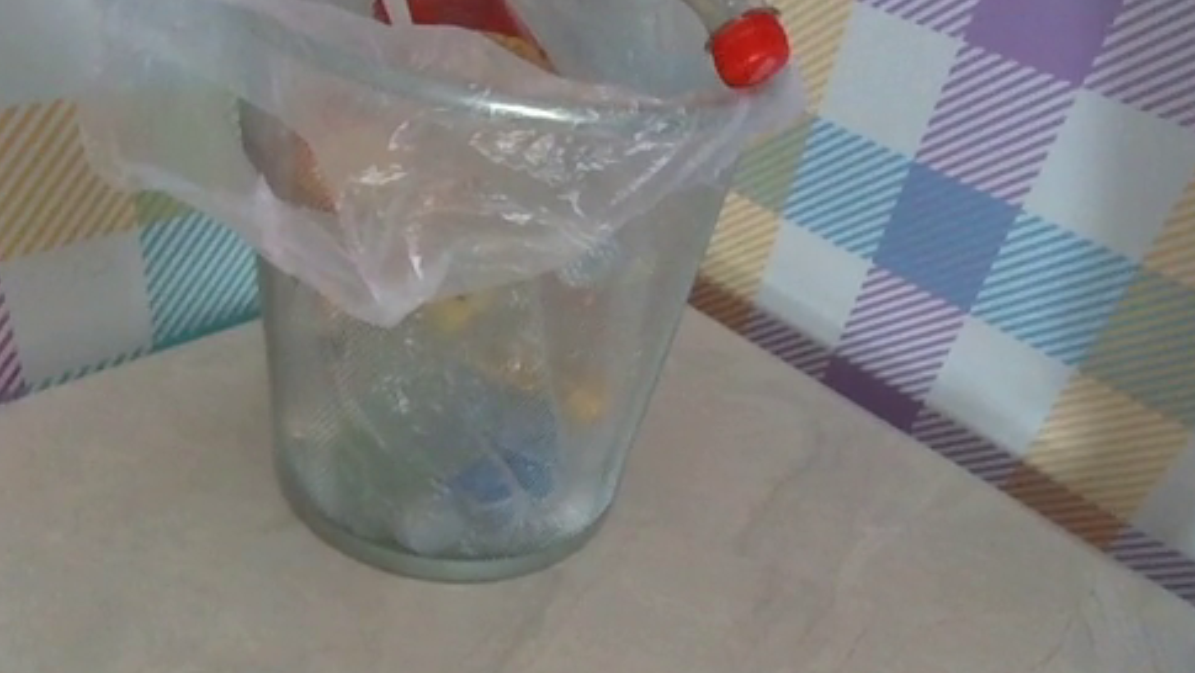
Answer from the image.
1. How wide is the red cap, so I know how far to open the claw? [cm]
2.9 cm
